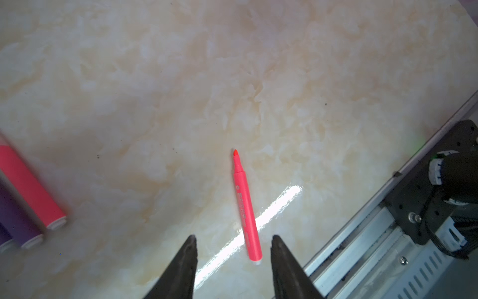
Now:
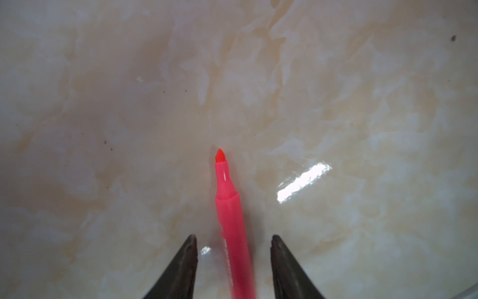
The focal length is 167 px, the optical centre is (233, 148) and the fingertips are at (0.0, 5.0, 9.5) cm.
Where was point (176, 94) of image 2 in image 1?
[211, 125]
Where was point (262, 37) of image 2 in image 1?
[250, 101]
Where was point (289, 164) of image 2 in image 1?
[267, 157]
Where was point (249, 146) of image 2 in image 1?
[248, 149]
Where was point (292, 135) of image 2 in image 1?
[267, 143]
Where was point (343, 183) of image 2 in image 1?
[292, 165]
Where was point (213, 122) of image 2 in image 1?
[230, 138]
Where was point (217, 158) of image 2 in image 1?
[234, 153]
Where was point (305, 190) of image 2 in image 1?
[275, 170]
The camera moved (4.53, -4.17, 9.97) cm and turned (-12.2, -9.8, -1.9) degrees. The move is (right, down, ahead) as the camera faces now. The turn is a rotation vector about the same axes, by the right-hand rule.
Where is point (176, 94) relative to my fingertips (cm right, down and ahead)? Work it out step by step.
Match in image 1: (211, 125)
Lens distortion: small
With the camera's turn undone = (211, 125) rotated by (12.2, 9.8, 1.9) degrees = (241, 87)
Parallax in x = 241 − 176 = 65 px
Pixels from centre = 241 − 233 = 8 px
Depth = (focal length × move right − pixels from centre × move ahead) ÷ parallax = (167 × 4.53 − 8 × 9.97) ÷ 65 = (756.51 − 79.76) ÷ 65 = 676.75 ÷ 65 = 10.4 cm
Right of the camera ≈ -3.6 cm
Down from the camera ≈ -3.1 cm
From the fingertips = (right, down, depth) − fingertips = (-3.6, -3.1, 10.4) − (0.0, 5.0, 9.5) = (-3.6, -8.1, 0.9) cm
If I closed now, would that point be between the fingertips? no
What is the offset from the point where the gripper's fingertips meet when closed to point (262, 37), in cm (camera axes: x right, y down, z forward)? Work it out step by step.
Match in image 1: (250, 101)
Lens distortion: small
With the camera's turn undone = (250, 101) rotated by (12.2, 9.8, 1.9) degrees = (285, 58)
Parallax in x = 285 − 262 = 23 px
Pixels from centre = 285 − 233 = 52 px
Depth = (focal length × move right − pixels from centre × move ahead) ÷ parallax = (167 × 4.53 − 52 × 9.97) ÷ 23 = (756.51 − 518.44) ÷ 23 = 238.07 ÷ 23 = 10.4 cm
Right of the camera ≈ 1.8 cm
Down from the camera ≈ -6.5 cm
From the fingertips = (right, down, depth) − fingertips = (1.8, -6.5, 10.4) − (0.0, 5.0, 9.5) = (1.8, -11.5, 0.9) cm
If I closed now, would that point be between the fingertips? no
